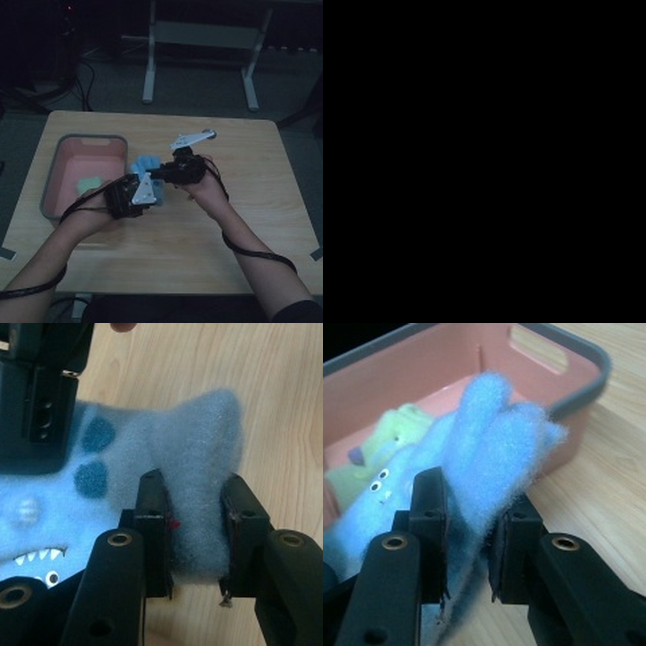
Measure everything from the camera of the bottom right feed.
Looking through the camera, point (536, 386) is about 12.8 inches away.
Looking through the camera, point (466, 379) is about 15.1 inches away.
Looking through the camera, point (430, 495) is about 3.2 inches away.
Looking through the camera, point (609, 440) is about 12.3 inches away.
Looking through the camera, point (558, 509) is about 10.6 inches away.
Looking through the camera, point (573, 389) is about 11.2 inches away.
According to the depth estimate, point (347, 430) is 13.2 inches from the camera.
